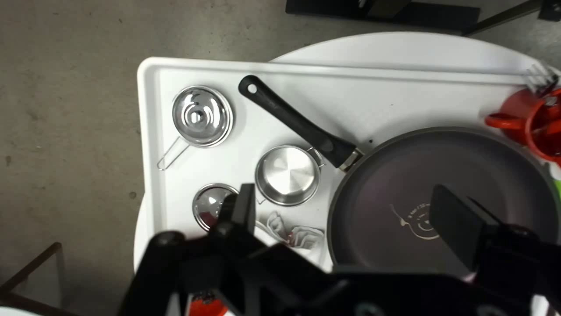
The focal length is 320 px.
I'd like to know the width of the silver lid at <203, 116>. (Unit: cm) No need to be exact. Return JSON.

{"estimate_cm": 10}

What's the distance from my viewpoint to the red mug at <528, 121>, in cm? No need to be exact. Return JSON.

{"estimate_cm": 37}

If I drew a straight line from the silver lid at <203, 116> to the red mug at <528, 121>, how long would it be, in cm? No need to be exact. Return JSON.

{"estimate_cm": 42}

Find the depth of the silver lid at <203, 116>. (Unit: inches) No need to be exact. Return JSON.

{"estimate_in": 19}

